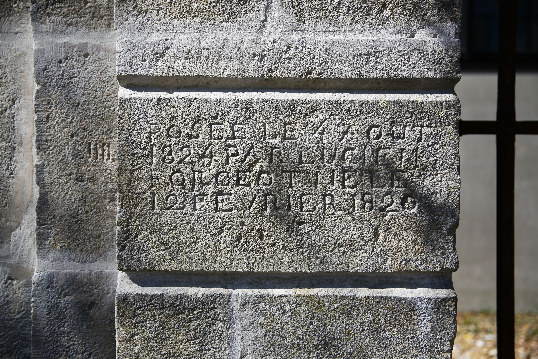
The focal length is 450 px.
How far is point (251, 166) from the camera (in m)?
0.790
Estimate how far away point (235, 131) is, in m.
0.789
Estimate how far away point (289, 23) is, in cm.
79.2
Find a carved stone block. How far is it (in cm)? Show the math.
Location: (286, 181)
Endpoints: (120, 181), (456, 183)
Apparent size = √((456 - 120)² + (183 - 181)²) = 336 px
Real size ≈ 59.4 cm
Depth = focal length × real size / apparent size = 450 × 59.4 / 336 = 79.6 cm
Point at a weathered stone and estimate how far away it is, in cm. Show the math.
Location: (289, 63)
Endpoints: (117, 61), (456, 63)
Apparent size = √((456 - 117)² + (63 - 61)²) = 339 px
Real size ≈ 59.6 cm
Depth = focal length × real size / apparent size = 450 × 59.6 / 339 = 79.1 cm
